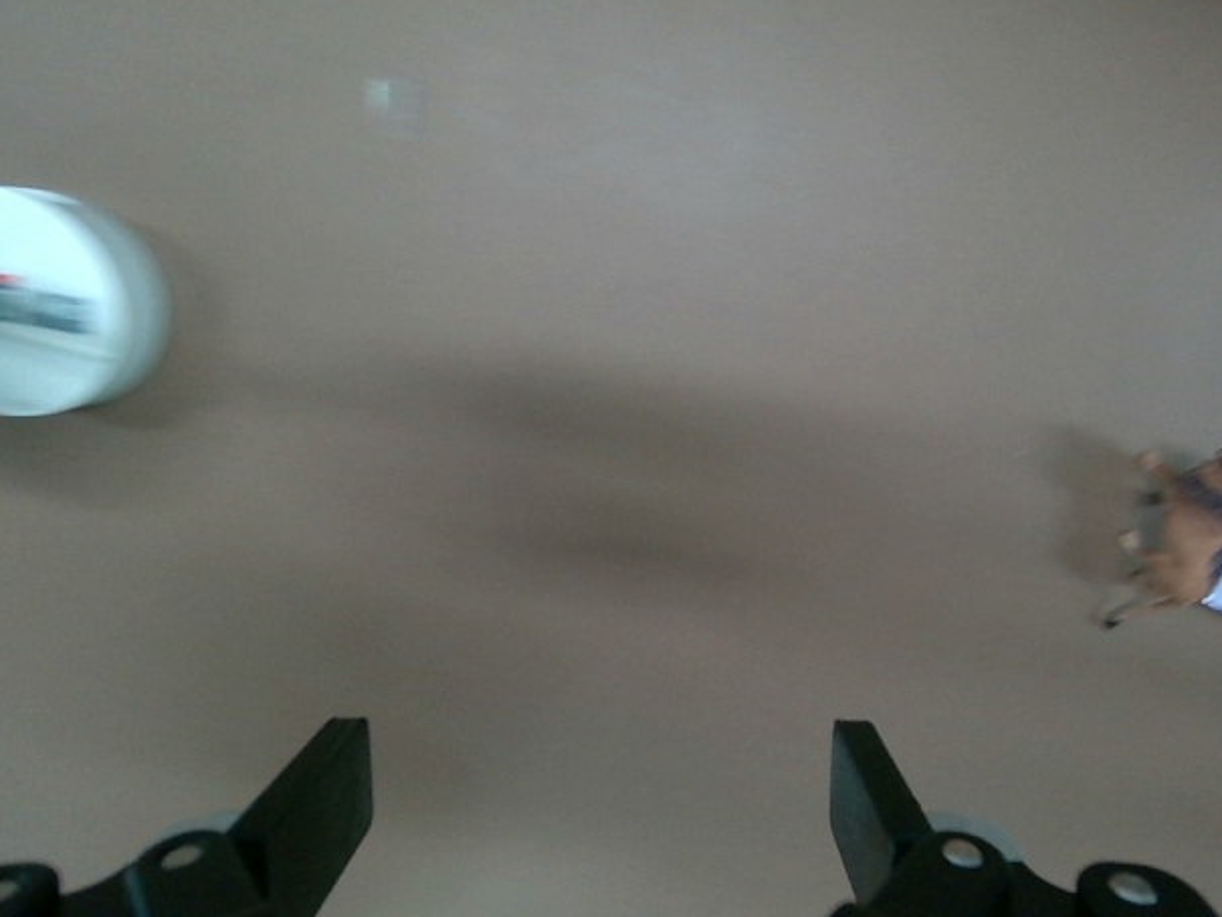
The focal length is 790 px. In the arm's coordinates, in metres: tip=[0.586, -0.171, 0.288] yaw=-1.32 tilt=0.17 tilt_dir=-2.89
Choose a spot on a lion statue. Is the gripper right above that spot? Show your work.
Lion statue: pixel (1190, 532)
Spot straight below the gripper: (633, 416)
Offset right in the picture ≈ 0.299 m
Offset up in the picture ≈ -0.059 m
Picture right, in the arm's axes = (cos(yaw), sin(yaw)) = (cos(-1.32), sin(-1.32)) = (0.248, -0.969)
Picture up, in the arm's axes = (-sin(yaw), cos(yaw)) = (0.969, 0.248)
Move = offset right * picture right + offset up * picture up = 0.299 * (0.248, -0.969) + (-0.059) * (0.969, 0.248) = (0.017, -0.304) m
Target = tip + move = (0.586, -0.171) + (0.017, -0.304) = (0.603, -0.475) m
Distance to move = sqrt(0.017^2 + (-0.304)^2) = 0.304 m
Lined up (within 0.02 m)? 0.304 >= 0.02, so no
